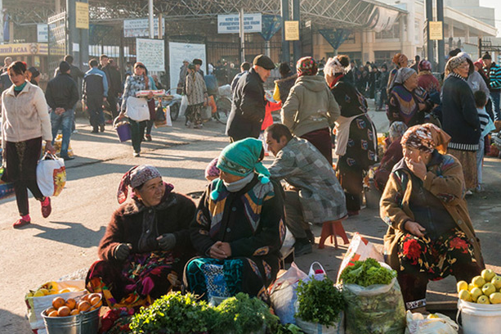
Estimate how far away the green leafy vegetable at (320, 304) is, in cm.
352.3
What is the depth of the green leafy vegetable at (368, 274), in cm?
356.6
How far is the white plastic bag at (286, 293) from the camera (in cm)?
375.8
